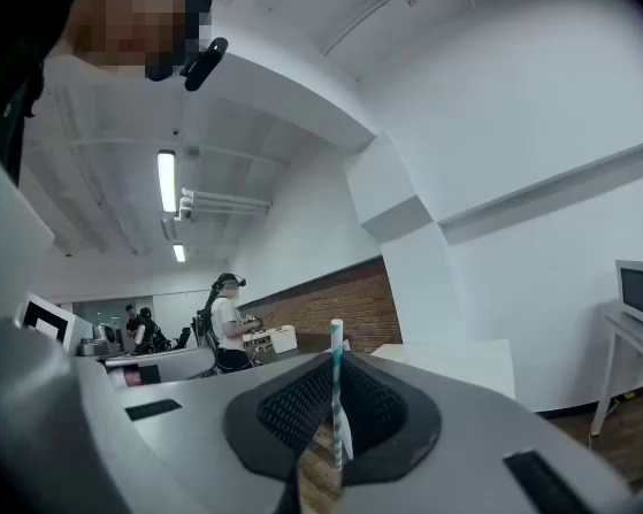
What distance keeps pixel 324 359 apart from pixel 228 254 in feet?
18.847

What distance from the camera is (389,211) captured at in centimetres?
95.2

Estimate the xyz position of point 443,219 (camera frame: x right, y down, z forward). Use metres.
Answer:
(0.699, -0.228, 0.857)

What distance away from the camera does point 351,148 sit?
1.096 m

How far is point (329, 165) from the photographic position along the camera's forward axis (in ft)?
5.457

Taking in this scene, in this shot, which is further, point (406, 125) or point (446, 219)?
point (406, 125)

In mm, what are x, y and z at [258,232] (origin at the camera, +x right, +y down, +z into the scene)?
(-1167, -447, 3139)

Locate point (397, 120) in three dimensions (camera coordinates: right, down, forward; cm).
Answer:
(54.7, -104.6, 105.2)

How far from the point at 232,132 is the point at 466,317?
9.428 feet

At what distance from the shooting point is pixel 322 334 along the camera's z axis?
197.3 cm

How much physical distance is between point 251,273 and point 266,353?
219.4 centimetres

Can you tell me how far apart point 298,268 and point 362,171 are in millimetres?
1344

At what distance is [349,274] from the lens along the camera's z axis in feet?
5.404

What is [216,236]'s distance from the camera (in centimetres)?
396.2

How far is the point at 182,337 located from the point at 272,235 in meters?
3.690

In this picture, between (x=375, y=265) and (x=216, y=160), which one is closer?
(x=375, y=265)

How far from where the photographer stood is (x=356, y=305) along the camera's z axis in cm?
158.7

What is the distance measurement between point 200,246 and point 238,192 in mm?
2286

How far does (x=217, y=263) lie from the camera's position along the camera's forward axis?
16.756 ft

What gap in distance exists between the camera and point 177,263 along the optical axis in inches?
175.32

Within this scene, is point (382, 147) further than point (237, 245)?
No

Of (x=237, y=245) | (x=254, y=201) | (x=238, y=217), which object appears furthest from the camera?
(x=237, y=245)

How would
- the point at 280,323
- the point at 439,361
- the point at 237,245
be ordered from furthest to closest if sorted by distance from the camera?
the point at 237,245
the point at 280,323
the point at 439,361
